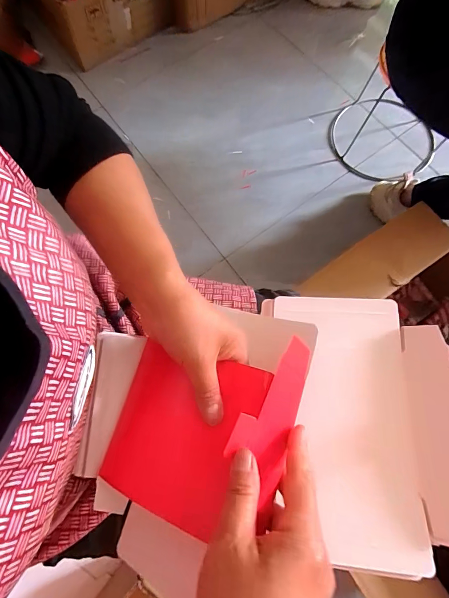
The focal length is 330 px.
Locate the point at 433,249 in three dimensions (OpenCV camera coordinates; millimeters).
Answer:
(369, -96, 623)

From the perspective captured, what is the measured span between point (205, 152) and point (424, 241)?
596 millimetres

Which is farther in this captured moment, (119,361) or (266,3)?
(266,3)

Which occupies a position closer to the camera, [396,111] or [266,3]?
[396,111]

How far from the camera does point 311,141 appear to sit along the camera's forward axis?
0.94m

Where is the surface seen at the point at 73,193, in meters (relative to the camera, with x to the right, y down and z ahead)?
(-0.135, -0.095, 0.271)

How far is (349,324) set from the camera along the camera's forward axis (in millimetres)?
367

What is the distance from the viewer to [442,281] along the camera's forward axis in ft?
2.42

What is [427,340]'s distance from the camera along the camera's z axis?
1.152ft

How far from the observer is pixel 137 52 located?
1.04 meters

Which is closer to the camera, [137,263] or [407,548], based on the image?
[137,263]

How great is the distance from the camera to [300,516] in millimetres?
204

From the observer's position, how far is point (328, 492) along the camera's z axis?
33.7 centimetres

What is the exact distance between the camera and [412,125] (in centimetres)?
97.5

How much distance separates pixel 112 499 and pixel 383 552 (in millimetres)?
237

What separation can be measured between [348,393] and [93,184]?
0.32m

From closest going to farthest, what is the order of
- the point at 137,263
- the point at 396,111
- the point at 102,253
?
the point at 137,263, the point at 102,253, the point at 396,111

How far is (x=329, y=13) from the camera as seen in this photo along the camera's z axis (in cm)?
118.1

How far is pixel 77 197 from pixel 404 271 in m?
0.57

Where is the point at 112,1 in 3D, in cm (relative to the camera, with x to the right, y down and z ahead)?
(-32.7, -86.1, 84.4)

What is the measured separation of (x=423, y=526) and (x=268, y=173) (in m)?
0.80

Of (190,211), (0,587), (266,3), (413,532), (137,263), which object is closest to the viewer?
(0,587)

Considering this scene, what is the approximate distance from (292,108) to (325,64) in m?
0.35
